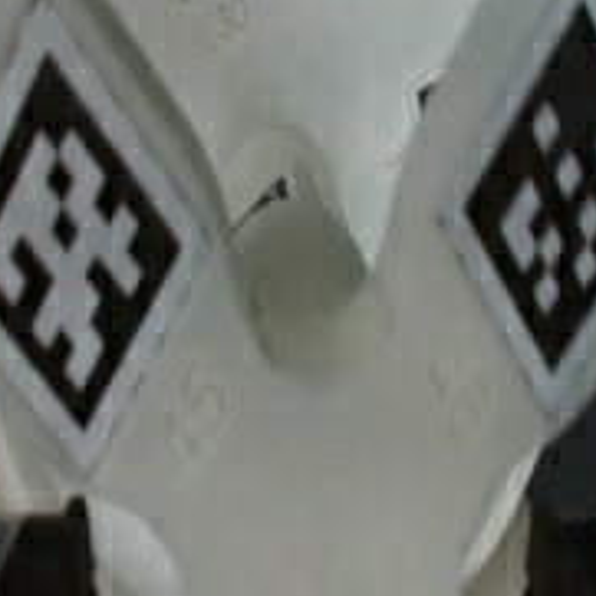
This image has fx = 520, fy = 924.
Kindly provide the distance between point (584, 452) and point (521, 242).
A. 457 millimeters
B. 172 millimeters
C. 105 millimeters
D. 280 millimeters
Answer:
B
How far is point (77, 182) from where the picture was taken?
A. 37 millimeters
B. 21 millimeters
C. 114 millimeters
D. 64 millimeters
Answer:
D
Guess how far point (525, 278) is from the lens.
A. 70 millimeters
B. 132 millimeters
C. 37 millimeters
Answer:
A
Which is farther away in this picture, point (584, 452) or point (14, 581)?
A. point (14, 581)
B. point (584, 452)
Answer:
B
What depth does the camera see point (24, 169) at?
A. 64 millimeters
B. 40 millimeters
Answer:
A
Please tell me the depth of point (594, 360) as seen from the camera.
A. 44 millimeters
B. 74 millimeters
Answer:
B
